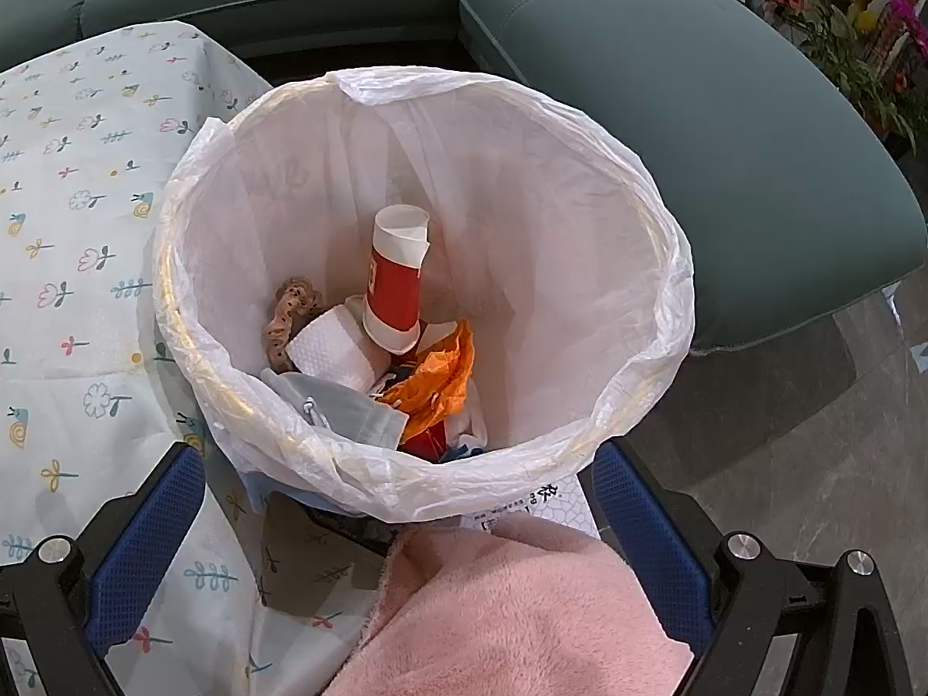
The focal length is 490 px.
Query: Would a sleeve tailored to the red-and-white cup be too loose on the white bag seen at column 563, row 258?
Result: No.
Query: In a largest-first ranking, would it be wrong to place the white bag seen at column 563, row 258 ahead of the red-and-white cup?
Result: No.
